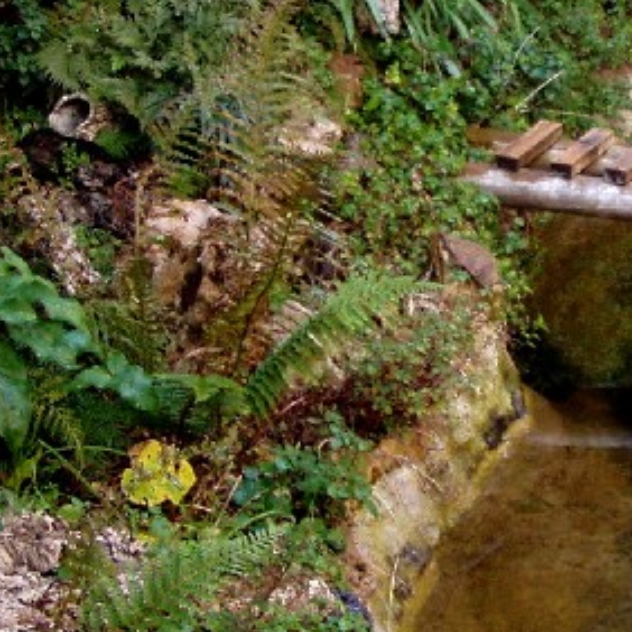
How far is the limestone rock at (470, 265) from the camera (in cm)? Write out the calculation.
Opposite edges: (440, 238), (502, 283)
Actual size ≈ 28.9 cm
Size in the image = √((502 − 440)² + (283 − 238)²) = 77 px
Focal length ≈ 1490 px
Depth = focal length × actual size ÷ size in the image = 1490 × 28.9 ÷ 77 = 559.2 cm
